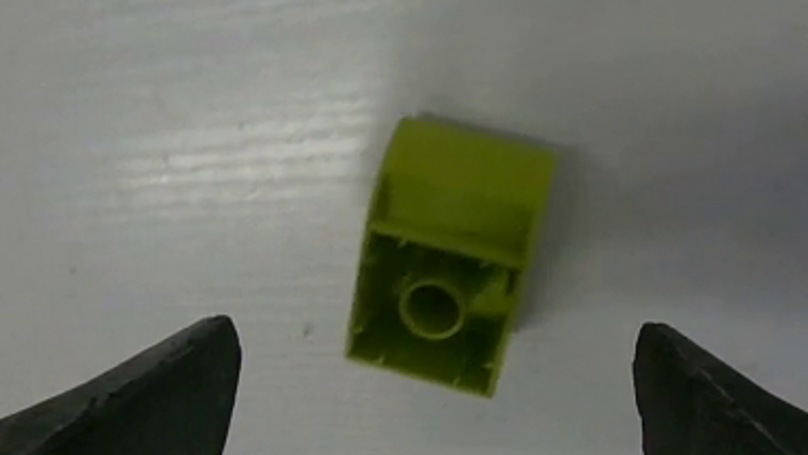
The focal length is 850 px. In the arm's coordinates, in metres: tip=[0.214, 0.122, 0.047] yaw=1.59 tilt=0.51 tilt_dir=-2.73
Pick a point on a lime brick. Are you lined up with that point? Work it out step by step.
Lime brick: pixel (451, 257)
Going straight down, the gripper lands at: (455, 297)
Gap right in the picture ≈ -0.002 m
Gap up in the picture ≈ 0.007 m
Picture right, in the arm's axes = (cos(yaw), sin(yaw)) = (cos(1.59), sin(1.59)) = (-0.019, 1.000)
Picture up, in the arm's axes = (-sin(yaw), cos(yaw)) = (-1.000, -0.019)
Move = gap right × picture right + gap up × picture up = -0.002 × (-0.019, 1.000) + 0.007 × (-1.000, -0.019) = (-0.007, -0.002) m
Target = tip + move = (0.214, 0.122) + (-0.007, -0.002) = (0.207, 0.120) m
Length of the move = √((-0.007)² + (-0.002)²) = 0.007 m
Lined up (within 0.02 m)? 0.007 < 0.02, so yes
